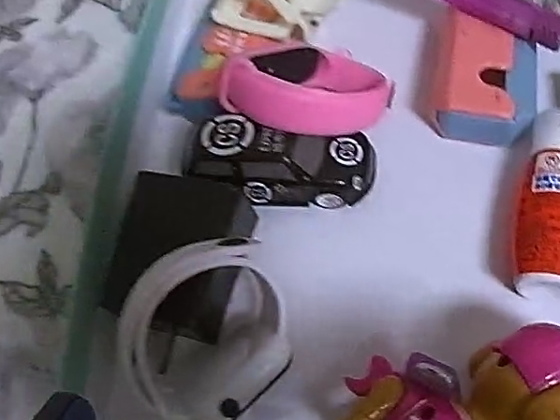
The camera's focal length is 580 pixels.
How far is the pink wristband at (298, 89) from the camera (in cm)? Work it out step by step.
Physical size ≈ 6.0 cm
Edge pixels: (222, 79), (389, 101)
Apparent size = √((389 - 222)² + (101 - 79)²) = 168 px
Depth = focal length · physical size / apparent size = 580 · 6.0 / 168 = 20.7 cm
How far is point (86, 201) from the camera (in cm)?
22.9
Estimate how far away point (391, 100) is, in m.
0.22
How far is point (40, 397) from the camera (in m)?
0.19
